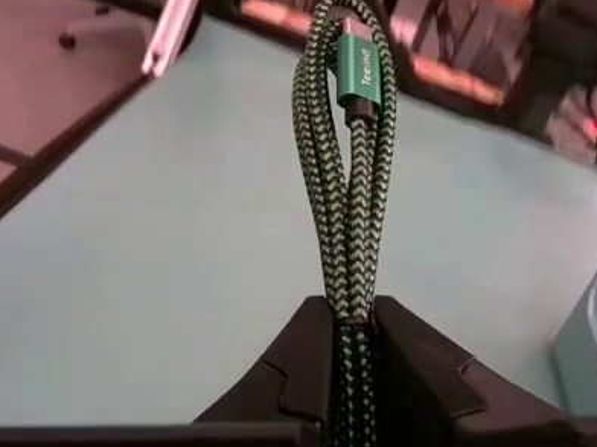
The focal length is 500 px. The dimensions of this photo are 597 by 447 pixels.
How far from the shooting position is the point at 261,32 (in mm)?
536

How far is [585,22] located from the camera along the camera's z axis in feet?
1.46

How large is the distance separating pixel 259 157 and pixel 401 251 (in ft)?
0.41

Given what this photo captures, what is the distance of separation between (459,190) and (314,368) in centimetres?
36.5

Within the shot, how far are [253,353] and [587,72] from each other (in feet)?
1.41

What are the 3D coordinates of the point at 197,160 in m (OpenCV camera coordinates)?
(-0.070, -0.043, 0.347)

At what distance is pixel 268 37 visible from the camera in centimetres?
53.2

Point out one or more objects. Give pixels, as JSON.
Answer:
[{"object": "doubled strands", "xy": [351, 298]}]

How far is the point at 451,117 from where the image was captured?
0.51 m

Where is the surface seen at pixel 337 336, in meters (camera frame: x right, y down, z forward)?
(0.007, 0.021, 0.091)

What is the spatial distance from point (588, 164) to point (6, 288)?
531 mm

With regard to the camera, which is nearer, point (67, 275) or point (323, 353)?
point (323, 353)

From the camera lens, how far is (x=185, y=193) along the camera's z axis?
318 millimetres

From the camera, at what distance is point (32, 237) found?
0.26m

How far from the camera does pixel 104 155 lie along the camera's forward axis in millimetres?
325

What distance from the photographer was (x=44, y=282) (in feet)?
0.80

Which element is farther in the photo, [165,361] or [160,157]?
[160,157]
